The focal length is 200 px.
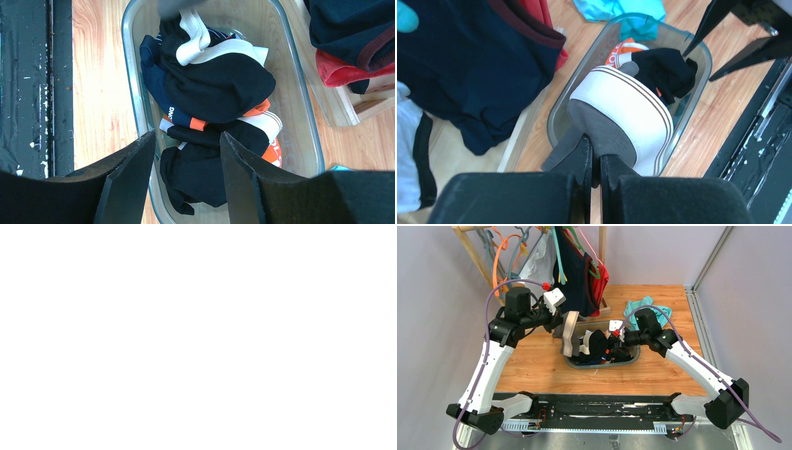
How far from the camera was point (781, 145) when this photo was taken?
43.8 cm

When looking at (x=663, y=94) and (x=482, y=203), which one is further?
(x=663, y=94)

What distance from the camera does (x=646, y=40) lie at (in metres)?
0.529

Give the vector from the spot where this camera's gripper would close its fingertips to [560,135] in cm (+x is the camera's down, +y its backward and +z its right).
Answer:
(2.6, -26.7, -7.7)

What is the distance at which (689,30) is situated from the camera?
1.735 ft

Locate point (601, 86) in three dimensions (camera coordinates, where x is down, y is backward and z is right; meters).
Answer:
(-0.016, -0.120, 0.002)

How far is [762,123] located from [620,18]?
1.338ft

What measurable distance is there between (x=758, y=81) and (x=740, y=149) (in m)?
0.176

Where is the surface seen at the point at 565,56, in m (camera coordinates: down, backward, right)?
(-0.125, -0.434, -0.072)

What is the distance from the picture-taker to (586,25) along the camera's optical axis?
55.7cm

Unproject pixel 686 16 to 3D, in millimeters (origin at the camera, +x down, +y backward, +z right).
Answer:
(-264, -540, 241)

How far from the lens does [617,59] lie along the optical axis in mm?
414

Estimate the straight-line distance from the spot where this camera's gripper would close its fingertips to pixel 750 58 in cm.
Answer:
21.6

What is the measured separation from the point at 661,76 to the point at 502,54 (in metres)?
0.310

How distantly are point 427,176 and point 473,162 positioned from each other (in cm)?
25.1

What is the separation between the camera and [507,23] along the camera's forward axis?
0.282 metres

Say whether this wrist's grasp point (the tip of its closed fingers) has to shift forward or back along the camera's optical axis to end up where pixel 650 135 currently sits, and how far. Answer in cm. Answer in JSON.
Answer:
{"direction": "back", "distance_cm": 3.4}

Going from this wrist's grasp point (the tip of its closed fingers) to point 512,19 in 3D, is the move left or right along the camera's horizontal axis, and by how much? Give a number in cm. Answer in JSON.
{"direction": "left", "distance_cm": 12.0}

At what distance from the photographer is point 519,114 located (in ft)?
1.468

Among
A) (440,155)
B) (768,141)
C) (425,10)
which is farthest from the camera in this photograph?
(440,155)

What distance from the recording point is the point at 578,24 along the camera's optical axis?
561mm

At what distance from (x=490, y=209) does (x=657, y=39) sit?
1.808 ft

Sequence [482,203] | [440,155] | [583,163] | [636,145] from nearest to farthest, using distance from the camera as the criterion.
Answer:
[482,203]
[583,163]
[636,145]
[440,155]

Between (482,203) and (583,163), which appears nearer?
(482,203)

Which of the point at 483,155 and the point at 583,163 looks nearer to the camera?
the point at 583,163

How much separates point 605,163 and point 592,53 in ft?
1.266

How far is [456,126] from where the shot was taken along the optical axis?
48.3cm
